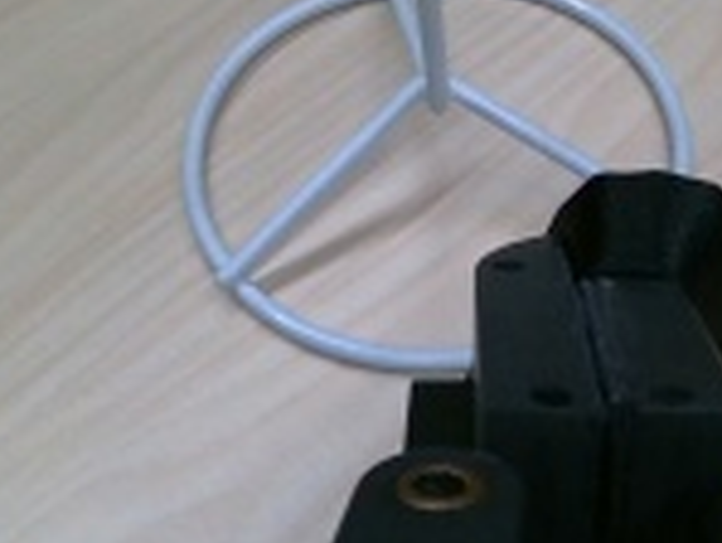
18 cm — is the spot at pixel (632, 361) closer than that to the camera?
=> Yes
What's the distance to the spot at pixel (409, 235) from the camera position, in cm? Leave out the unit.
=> 27.9
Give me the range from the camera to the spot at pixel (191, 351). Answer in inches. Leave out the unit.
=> 10.6
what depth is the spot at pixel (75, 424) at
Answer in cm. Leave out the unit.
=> 26.1
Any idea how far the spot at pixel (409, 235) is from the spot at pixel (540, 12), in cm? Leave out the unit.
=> 9.0
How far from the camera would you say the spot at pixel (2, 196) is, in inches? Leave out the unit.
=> 11.9
